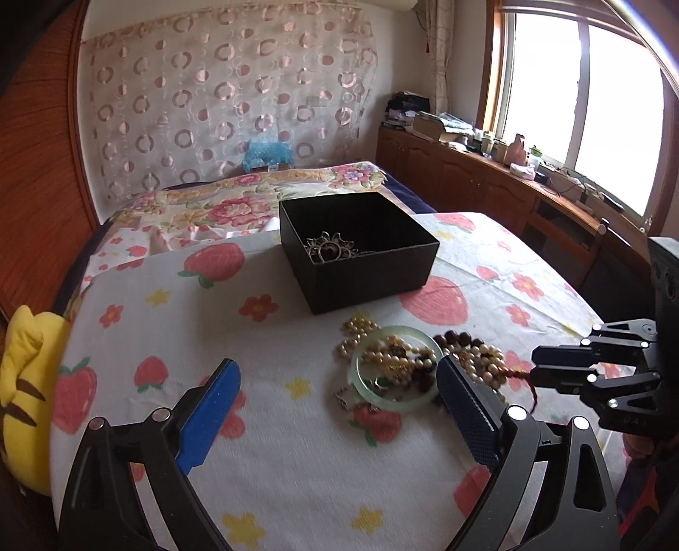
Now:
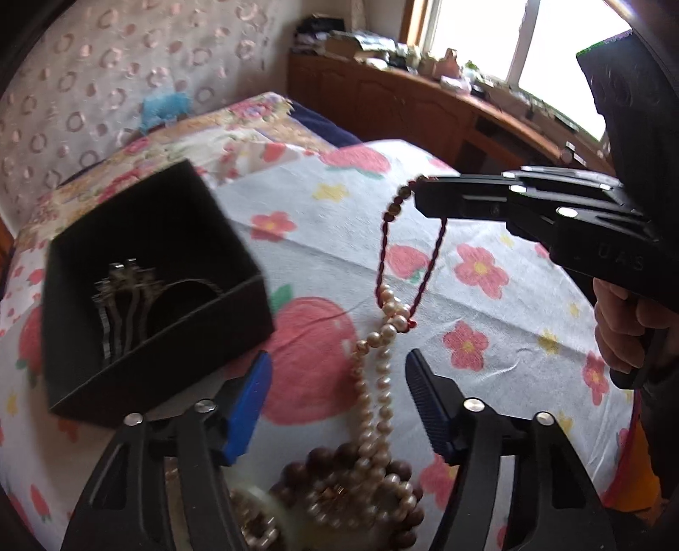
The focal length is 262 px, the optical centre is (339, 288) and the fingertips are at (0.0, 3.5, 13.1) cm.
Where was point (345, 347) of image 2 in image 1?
[459, 300]
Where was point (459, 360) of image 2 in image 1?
[514, 320]
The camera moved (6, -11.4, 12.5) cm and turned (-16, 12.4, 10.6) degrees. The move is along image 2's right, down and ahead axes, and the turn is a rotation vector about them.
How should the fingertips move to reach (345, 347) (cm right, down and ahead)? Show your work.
Same point in image 1: (459, 300)
Lens distortion: small
With the camera's turn undone = (459, 300) rotated by (16, -12.4, -10.6) degrees = (392, 211)
Shift in y = 211 - 347 = -136 px
Pixels from centre = 211 - 288 = -77 px
Depth = (focal length * move down - pixels from centre * move ahead) / shift = (262 * (-11.4) - (-77) * 12.5) / (-136) = (-2986.8 - (-962.5)) / (-136) = -2024.3 / (-136) = 14.9 cm
Right of the camera = (x - centre x) * depth / focal length = (345 - 339) * 14.9 / 262 = 0.3 cm
Down from the camera = (y - centre y) * depth / focal length = (347 - 288) * 14.9 / 262 = 3.4 cm
Offset = (right, down, depth) - fingertips = (0.3, 3.4, 14.9) - (0.0, 3.5, 13.1) = (0.3, -0.1, 1.8) cm
Would the fingertips close on that exact spot? no
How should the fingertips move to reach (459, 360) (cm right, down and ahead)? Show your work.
Same point in image 1: (514, 320)
Lens distortion: large, but it has little effect on this depth
With the camera's turn undone = (514, 320) rotated by (16, -12.4, -10.6) degrees = (440, 222)
Shift in y = 222 - 360 = -138 px
Pixels from centre = 222 - 288 = -66 px
Depth = (focal length * move down - pixels from centre * move ahead) / shift = (262 * (-11.4) - (-66) * 12.5) / (-138) = (-2986.8 - (-825)) / (-138) = -2161.8 / (-138) = 15.7 cm
Right of the camera ≈ 8.0 cm
Down from the camera ≈ 4.9 cm
Offset = (right, down, depth) - fingertips = (8.0, 4.9, 15.7) - (0.0, 3.5, 13.1) = (8.0, 1.4, 2.6) cm
Would the fingertips close on that exact spot? no
